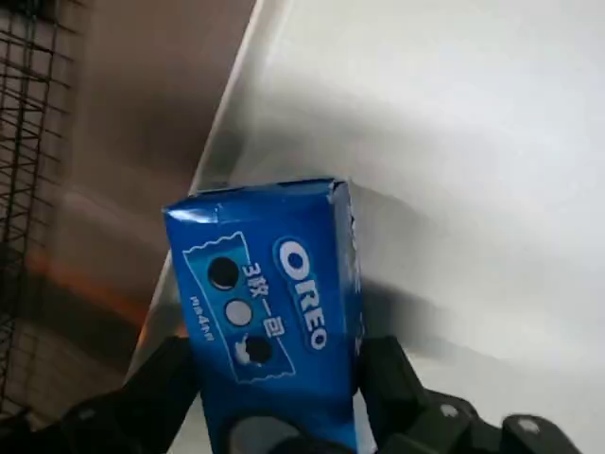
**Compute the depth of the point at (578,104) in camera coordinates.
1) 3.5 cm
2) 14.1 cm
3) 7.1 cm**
2

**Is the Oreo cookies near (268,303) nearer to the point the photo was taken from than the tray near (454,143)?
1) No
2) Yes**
2

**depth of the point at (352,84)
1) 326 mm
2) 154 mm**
2

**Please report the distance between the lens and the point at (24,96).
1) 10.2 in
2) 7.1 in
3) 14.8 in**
2

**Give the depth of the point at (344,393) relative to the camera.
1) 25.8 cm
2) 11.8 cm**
2

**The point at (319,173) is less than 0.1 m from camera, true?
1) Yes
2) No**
2

